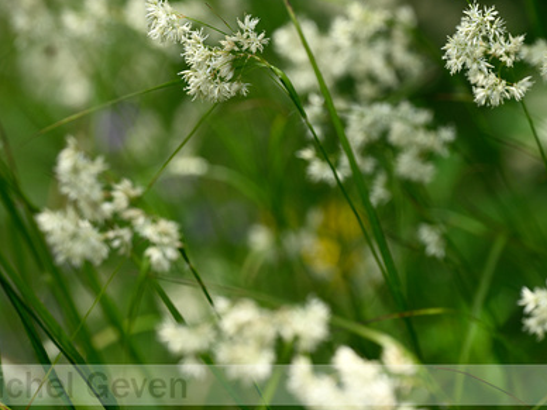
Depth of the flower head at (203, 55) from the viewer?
Approximately 28.1 centimetres.
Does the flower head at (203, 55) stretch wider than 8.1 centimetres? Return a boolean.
False
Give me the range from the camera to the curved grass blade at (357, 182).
Approximately 30.0 centimetres.
